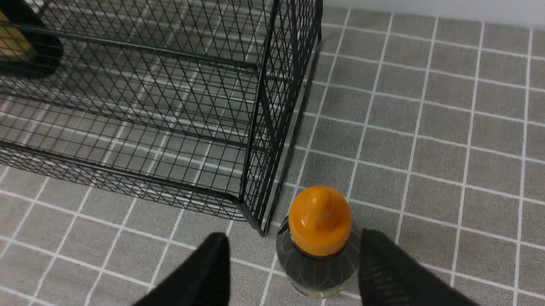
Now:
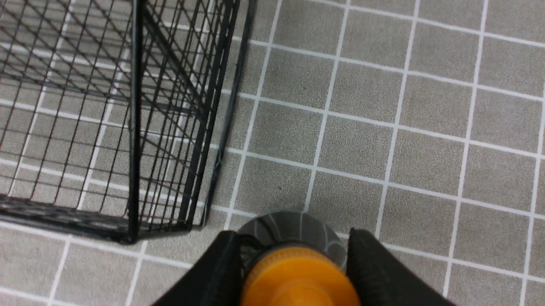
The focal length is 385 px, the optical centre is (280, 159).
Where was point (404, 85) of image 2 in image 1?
[414, 144]
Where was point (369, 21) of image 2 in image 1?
[388, 101]
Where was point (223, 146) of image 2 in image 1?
[282, 181]
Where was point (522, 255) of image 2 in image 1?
[512, 273]
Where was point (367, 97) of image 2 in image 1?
[387, 151]
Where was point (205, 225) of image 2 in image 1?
[266, 234]
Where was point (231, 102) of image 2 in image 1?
[289, 152]
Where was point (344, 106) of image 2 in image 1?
[370, 157]
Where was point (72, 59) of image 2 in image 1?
[185, 122]
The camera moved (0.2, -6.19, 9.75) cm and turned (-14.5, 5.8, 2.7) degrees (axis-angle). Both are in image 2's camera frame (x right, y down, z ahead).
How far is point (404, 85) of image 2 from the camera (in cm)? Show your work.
In image 1: (414, 144)
Lens distortion: small
With the camera's turn undone = (414, 144) rotated by (14.5, -5.8, -2.7) degrees = (373, 40)
Parallax in y = 40 - 85 = -45 px
Pixels from centre = 40 - 159 = -119 px
Depth = (focal length * move down - pixels from centre * move ahead) / parallax = (385 * (-6.19) - (-119) * 9.75) / (-45) = (-2383.15 - (-1160.25)) / (-45) = -1222.9 / (-45) = 27.2 cm
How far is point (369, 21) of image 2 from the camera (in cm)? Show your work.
In image 1: (388, 101)
Lens distortion: small
With the camera's turn undone = (388, 101) rotated by (14.5, -5.8, -2.7) degrees = (348, -7)
Parallax in y = -7 - 21 = -28 px
Pixels from centre = -7 - 159 = -166 px
Depth = (focal length * move down - pixels from centre * move ahead) / parallax = (385 * (-6.19) - (-166) * 9.75) / (-28) = (-2383.15 - (-1618.5)) / (-28) = -764.65 / (-28) = 27.3 cm
